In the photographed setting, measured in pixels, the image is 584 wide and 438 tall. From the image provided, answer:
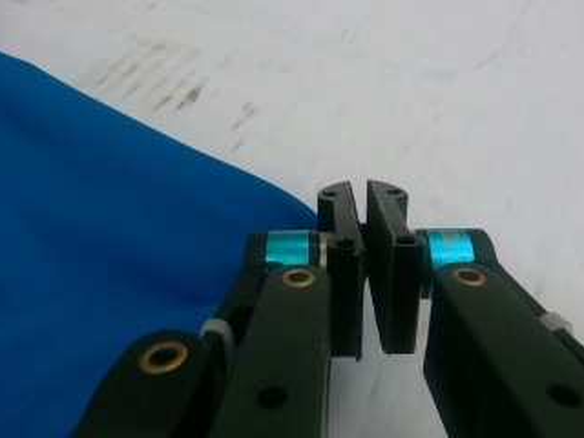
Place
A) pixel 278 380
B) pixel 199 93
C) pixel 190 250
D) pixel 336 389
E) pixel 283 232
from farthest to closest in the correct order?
pixel 199 93, pixel 190 250, pixel 336 389, pixel 283 232, pixel 278 380

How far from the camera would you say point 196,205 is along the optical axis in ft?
0.49

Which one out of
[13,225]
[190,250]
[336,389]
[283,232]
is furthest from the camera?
[13,225]

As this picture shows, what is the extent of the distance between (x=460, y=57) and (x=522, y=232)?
0.10 m

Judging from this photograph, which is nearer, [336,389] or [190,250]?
[336,389]

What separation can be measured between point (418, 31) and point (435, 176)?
0.09 m

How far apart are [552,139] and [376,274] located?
0.11 meters

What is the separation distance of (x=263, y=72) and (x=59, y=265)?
123mm

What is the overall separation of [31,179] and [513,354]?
19.5 centimetres

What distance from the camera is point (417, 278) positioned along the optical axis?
0.08m

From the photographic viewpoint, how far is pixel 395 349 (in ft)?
0.29

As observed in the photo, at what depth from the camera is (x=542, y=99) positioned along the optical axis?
16.0 cm

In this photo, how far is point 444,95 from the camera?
0.17 metres

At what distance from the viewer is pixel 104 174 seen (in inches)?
6.77

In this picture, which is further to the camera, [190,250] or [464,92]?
[464,92]

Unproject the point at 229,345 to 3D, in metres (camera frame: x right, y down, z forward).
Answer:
(-0.010, 0.020, 0.065)

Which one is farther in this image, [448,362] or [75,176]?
[75,176]

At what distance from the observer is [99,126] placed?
185mm

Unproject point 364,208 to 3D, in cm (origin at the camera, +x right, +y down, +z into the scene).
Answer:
(2.5, -0.3, 13.7)

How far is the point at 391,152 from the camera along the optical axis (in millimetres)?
158

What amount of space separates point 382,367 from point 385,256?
46 millimetres

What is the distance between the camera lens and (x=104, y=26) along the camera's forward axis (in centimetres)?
24.2

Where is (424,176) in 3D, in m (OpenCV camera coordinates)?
(0.051, -0.016, 0.149)
